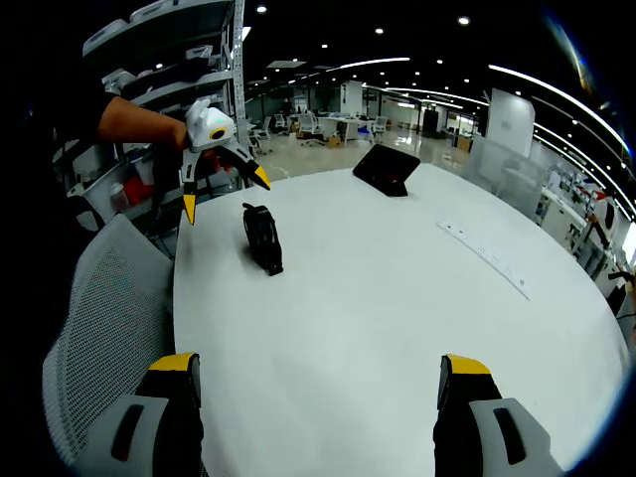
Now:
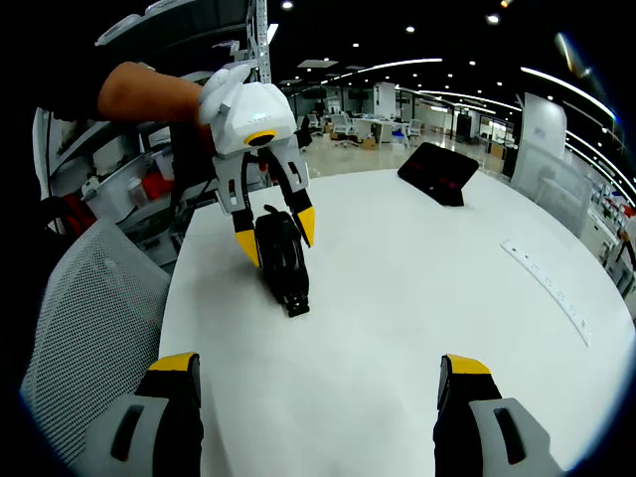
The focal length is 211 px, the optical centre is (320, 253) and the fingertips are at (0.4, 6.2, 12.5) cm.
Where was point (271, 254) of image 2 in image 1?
[256, 236]
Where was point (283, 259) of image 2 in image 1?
[265, 236]
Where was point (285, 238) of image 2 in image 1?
[265, 222]
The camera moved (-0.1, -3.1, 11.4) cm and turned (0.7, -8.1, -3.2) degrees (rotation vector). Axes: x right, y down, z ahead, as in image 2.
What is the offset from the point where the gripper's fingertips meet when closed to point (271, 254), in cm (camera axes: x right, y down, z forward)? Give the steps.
Same point in image 1: (256, 236)
Lens distortion: too large to triangulate
Depth ≈ 21.4 cm
Right of the camera ≈ -5.1 cm
Down from the camera ≈ 0.2 cm
Offset = (right, down, depth) - fingertips = (-5.1, 0.2, 21.4) - (0.4, 6.2, 12.5) = (-5.5, -6.0, 8.9) cm
If I closed now, would that point be between the fingertips? no
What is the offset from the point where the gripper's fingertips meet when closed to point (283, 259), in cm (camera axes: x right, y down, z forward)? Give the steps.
Same point in image 1: (265, 236)
Lens distortion: small
Without the rotation = (265, 236) rotated by (-0.7, 8.1, 3.2) degrees = (297, 237)
Disparity in y = 237 - 259 = -22 px
Pixels from centre = 237 - 253 = -16 px
Depth = (focal length · move down - pixels from centre · move ahead) / disparity = (211 · (-3.1) - (-16) · 11.4) / (-22) = (-654.1 - (-182.4)) / (-22) = -471.7 / (-22) = 21.4 cm
Right of the camera = (x - centre x) · depth / focal length = (283 - 320) · 21.4 / 211 = -3.8 cm
Down from the camera = (y - centre y) · depth / focal length = (259 - 253) · 21.4 / 211 = 0.6 cm
Offset = (right, down, depth) - fingertips = (-3.8, 0.6, 21.4) - (0.4, 6.2, 12.5) = (-4.2, -5.6, 8.9) cm
If I closed now, would that point be between the fingertips? no
